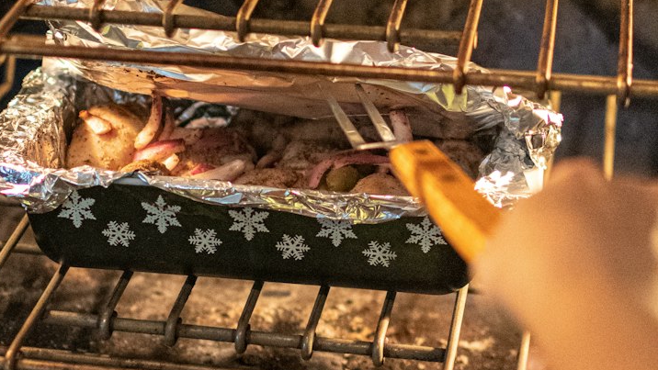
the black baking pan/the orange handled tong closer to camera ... The orange handled tong
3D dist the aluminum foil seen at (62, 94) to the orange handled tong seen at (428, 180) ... 327 millimeters
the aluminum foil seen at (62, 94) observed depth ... 1237 millimeters
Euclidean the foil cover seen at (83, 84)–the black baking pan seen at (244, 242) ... 163 millimeters
